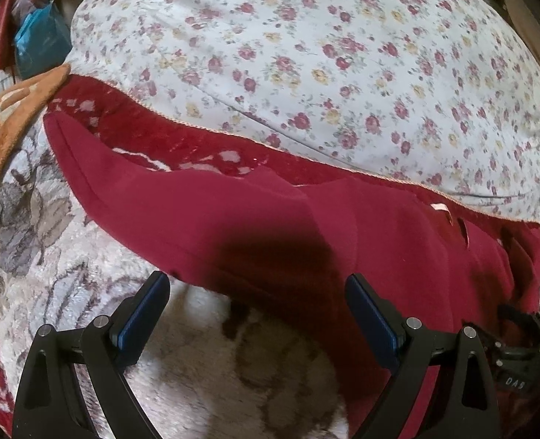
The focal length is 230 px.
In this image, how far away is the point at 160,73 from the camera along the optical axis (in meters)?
0.30

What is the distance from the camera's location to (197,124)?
1.104 feet

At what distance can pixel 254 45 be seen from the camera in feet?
0.94

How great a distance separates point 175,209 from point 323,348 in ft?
0.47

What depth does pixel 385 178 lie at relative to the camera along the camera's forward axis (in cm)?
33.8

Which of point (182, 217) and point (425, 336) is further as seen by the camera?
point (182, 217)

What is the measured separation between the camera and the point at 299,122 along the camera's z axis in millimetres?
319

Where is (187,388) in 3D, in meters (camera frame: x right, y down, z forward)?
(-0.046, 0.099, 0.100)

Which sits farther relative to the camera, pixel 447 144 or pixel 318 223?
pixel 447 144

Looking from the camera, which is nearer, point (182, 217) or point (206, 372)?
point (206, 372)

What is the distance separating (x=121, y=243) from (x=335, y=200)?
20.7 centimetres

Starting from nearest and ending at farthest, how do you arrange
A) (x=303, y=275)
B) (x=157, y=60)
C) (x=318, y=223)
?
1. (x=303, y=275)
2. (x=318, y=223)
3. (x=157, y=60)

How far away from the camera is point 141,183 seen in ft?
0.61

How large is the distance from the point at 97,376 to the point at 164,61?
426mm

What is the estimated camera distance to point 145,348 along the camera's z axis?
0.11 meters

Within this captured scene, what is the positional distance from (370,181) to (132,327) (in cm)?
34.2

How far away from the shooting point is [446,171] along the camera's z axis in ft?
1.03

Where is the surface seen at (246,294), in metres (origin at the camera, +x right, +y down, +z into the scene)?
(-0.014, 0.046, 0.136)

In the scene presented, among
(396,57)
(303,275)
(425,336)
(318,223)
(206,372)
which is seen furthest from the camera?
(396,57)

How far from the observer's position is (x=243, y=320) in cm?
13.7

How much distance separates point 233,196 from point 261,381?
0.12 meters

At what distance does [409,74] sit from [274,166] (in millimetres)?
287

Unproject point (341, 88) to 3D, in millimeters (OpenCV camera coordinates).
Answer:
(110, -195, 292)
